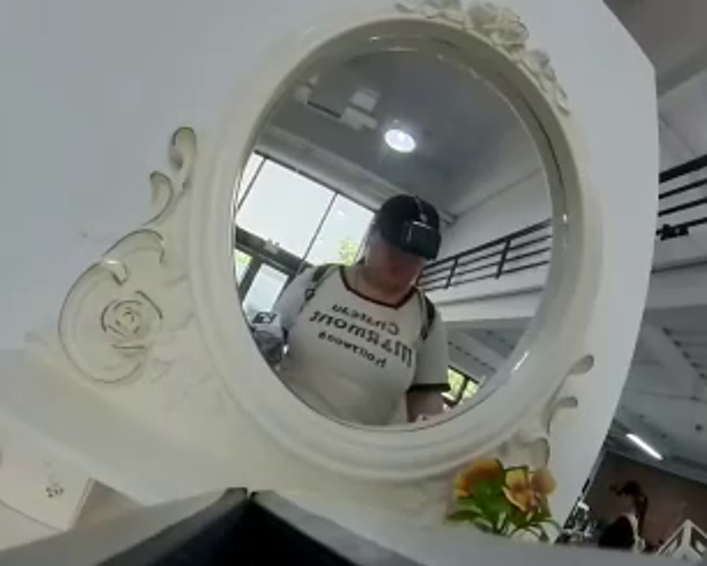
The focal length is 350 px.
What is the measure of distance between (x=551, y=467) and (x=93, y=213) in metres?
0.653

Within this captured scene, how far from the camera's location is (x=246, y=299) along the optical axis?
1.147 feet

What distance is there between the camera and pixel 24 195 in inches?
10.39

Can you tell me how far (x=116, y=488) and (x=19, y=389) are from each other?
13.5cm

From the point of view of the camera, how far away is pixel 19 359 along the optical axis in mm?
243

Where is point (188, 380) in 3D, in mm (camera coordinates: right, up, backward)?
(-166, -100, -317)

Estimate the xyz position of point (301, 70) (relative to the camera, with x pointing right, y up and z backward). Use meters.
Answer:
(-0.051, 0.265, -0.400)

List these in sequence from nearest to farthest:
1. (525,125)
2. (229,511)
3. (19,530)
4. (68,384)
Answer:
(229,511) → (19,530) → (68,384) → (525,125)

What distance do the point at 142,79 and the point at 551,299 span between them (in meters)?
0.592

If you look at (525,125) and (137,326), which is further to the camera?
(525,125)

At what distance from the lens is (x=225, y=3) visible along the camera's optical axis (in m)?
0.364

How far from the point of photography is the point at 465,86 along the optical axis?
1.739 ft

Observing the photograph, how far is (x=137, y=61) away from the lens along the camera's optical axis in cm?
32.0

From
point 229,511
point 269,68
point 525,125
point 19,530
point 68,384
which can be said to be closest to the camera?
point 229,511

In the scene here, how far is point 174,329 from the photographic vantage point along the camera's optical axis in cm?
31.8

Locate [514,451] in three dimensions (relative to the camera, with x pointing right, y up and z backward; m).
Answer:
(0.214, -0.206, -0.417)

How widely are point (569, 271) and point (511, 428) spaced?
0.229m

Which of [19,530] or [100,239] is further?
[100,239]

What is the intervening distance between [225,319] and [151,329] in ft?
0.260

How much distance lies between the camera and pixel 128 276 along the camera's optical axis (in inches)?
11.96

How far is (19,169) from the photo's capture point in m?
0.262

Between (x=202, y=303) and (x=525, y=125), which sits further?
(x=525, y=125)

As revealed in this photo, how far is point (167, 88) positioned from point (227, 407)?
14.37 inches
